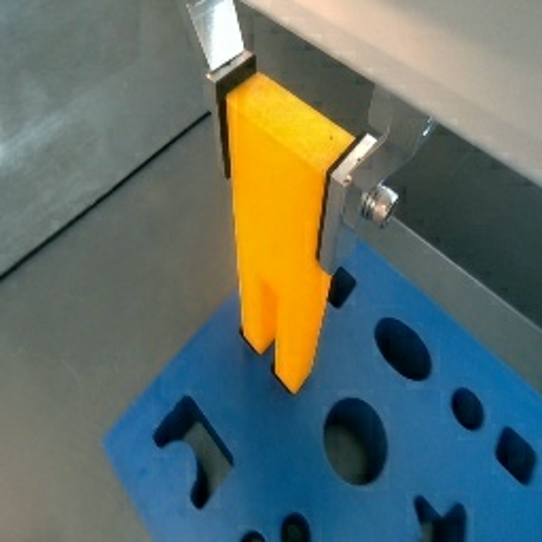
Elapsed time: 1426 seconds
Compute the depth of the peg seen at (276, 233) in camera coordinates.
147mm

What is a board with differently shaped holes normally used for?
It is used for fitting matching pieces into the holes.

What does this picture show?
A metal gripper holds an orange piece with a notched end over a blue board with variously shaped holes, on a grey surface.

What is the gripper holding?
An orange notched piece

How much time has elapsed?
1426 seconds

